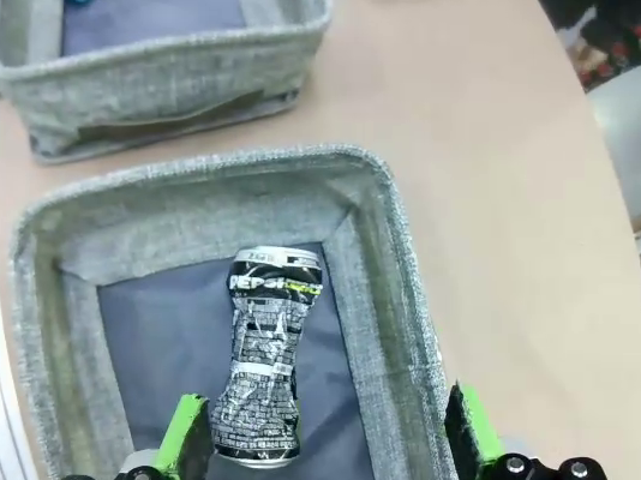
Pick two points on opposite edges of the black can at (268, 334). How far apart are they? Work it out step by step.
Real span ~ 13.1 cm
Opposite edges: (253, 464), (279, 247)
Span in pixels = sqrt((279 - 253)**2 + (464 - 247)**2) = 219 px
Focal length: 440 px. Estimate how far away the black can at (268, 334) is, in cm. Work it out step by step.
Depth = focal length * real span / span in pixels = 440 * 13.1 / 219 = 26.3 cm
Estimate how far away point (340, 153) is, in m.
0.237
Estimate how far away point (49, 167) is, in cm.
28.7
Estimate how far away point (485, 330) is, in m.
0.336
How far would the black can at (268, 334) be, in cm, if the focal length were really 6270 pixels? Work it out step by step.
Depth = focal length * real span / span in pixels = 6270 * 13.1 / 219 = 375.1 cm
